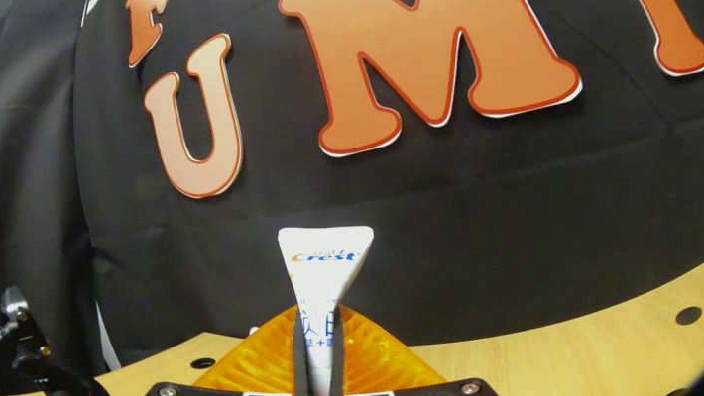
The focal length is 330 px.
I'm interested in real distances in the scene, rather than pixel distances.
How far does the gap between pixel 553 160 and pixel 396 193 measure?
0.734 ft

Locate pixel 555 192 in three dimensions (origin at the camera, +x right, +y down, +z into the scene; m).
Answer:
(0.270, -0.001, 0.358)

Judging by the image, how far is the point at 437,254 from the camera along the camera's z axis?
0.44m

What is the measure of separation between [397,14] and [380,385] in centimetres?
44.4

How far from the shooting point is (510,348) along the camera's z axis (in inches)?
15.87

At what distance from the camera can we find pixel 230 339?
623 millimetres

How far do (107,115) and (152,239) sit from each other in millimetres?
382

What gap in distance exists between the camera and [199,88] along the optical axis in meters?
0.53

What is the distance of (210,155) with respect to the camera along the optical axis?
54.8 centimetres

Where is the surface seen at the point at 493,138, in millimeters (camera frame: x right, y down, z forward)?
(182, -82, 370)

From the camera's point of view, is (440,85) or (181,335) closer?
(440,85)

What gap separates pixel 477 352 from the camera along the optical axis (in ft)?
1.40

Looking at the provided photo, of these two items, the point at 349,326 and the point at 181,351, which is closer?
the point at 349,326

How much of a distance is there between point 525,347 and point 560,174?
29.5cm

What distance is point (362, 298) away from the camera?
1.668 ft

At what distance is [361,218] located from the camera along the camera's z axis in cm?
46.9

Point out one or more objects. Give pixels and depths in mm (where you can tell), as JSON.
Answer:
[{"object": "worktop", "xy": [569, 379]}, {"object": "toothpaste", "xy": [324, 270], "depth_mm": 154}]

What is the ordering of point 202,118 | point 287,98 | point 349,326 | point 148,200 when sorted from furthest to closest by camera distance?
point 148,200 > point 202,118 > point 287,98 > point 349,326
